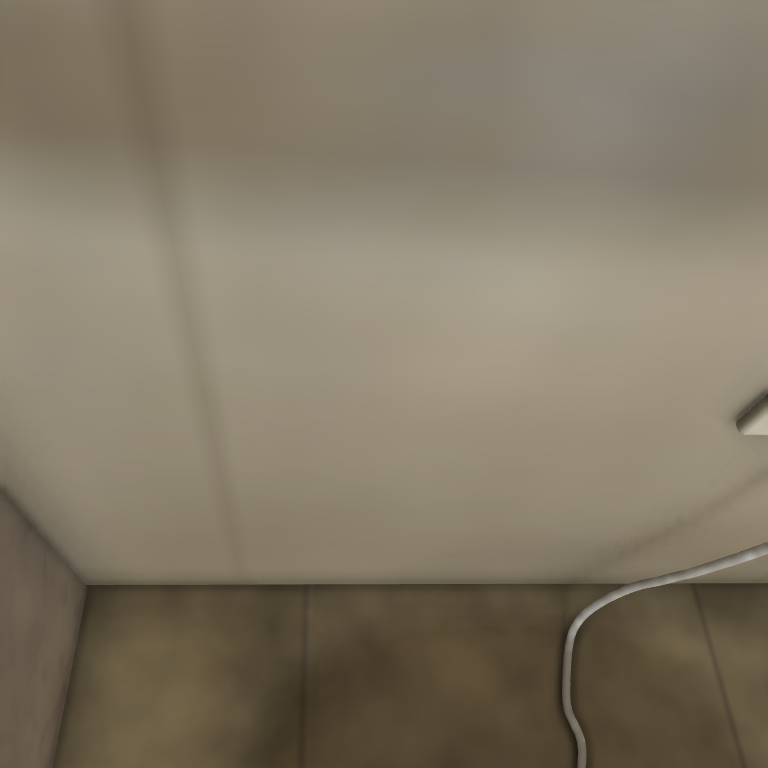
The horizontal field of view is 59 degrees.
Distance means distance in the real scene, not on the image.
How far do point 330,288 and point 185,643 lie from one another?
0.351m

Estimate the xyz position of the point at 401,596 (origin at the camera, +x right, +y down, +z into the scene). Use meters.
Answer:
(0.013, 0.159, 0.505)

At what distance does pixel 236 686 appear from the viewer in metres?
0.459

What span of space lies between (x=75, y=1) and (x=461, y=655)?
1.509 ft

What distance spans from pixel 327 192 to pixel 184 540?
0.292m

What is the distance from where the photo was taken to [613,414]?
297 millimetres

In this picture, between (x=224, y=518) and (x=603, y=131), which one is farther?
(x=224, y=518)

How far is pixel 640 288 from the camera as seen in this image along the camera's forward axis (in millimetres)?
224

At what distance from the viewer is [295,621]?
1.597 feet

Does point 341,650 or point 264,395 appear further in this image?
point 341,650

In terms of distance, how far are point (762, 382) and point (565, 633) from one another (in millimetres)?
295

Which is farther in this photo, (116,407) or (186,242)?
(116,407)

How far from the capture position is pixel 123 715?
442 millimetres

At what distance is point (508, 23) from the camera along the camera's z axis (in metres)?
0.146

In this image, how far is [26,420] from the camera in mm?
283

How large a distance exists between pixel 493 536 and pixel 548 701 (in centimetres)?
14.6

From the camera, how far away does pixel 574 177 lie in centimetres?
18.3

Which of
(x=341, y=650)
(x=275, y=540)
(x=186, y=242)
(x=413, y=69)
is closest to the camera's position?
(x=413, y=69)

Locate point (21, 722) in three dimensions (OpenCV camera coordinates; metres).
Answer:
(-0.200, 0.186, 0.372)

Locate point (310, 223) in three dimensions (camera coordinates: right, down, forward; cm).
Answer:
(-2.1, -4.6, 19.4)

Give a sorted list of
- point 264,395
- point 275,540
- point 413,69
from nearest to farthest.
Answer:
point 413,69
point 264,395
point 275,540

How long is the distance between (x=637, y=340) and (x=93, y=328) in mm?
194

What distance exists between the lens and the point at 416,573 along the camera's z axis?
0.488m
